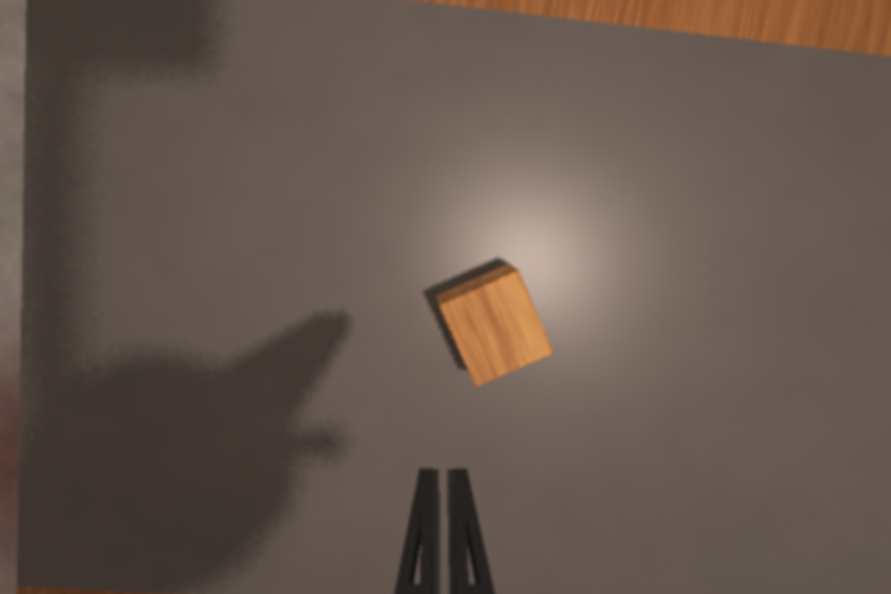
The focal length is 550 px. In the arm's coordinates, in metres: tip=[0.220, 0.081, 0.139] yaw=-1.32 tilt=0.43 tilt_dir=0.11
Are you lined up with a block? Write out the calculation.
Block: at (494, 324)
Spot straight below the gripper: (424, 343)
Gap right in the image ≈ 0.028 m
Gap up in the image ≈ 0.013 m
Image right, in the arm's axes = (cos(yaw), sin(yaw)) = (cos(-1.32), sin(-1.32)) = (0.248, -0.969)
Image up, in the arm's axes = (-sin(yaw), cos(yaw)) = (0.969, 0.248)
Move = gap right × image right + gap up × image up = 0.028 × (0.248, -0.969) + 0.013 × (0.969, 0.248) = (0.020, -0.024) m
New position = tip + move = (0.220, 0.081) + (0.020, -0.024) = (0.240, 0.057) m
Length of the move = √(0.020² + (-0.024)²) = 0.031 m
Lined up (within 0.02 m)? 0.031 ≥ 0.02, so no
